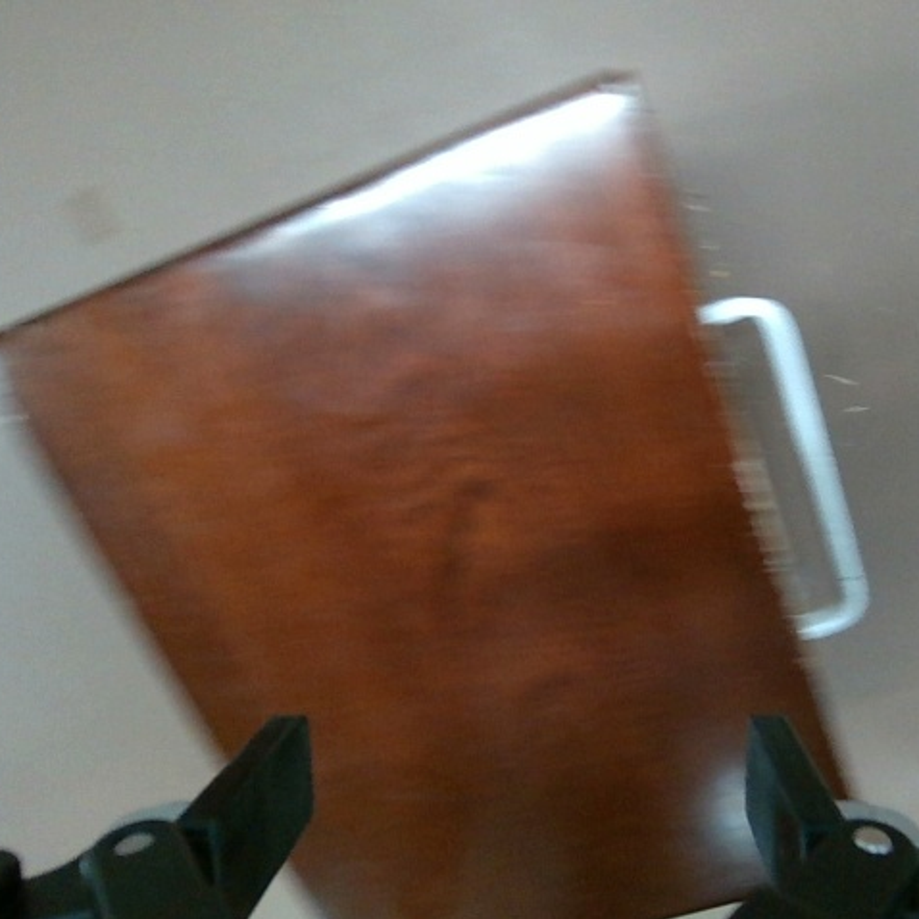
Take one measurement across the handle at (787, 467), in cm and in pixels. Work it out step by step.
Actual size ≈ 24.1 cm
Edges: (742, 298), (831, 633)
Size in the image = √((831 − 742)² + (633 − 298)²) = 347 px
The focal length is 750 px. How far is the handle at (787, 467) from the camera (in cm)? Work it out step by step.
Distance from the camera = focal length × actual size / size in the image = 750 × 24.1 / 347 = 52.1 cm
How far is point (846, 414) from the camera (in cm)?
48.1
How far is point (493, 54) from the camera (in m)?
0.428
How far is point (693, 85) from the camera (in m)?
0.428
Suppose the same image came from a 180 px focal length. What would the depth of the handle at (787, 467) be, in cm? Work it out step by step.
Distance from the camera = focal length × actual size / size in the image = 180 × 24.1 / 347 = 12.5 cm
